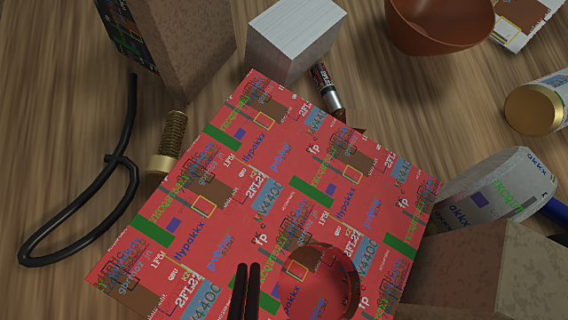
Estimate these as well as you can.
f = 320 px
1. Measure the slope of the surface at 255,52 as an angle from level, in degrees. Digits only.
90
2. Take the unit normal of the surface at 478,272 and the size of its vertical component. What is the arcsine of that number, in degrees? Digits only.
0
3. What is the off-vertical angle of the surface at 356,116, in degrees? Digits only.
90
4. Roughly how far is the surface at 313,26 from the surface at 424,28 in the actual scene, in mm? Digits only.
159
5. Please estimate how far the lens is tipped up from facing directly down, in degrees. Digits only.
24
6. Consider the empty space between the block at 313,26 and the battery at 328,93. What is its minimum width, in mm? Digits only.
4
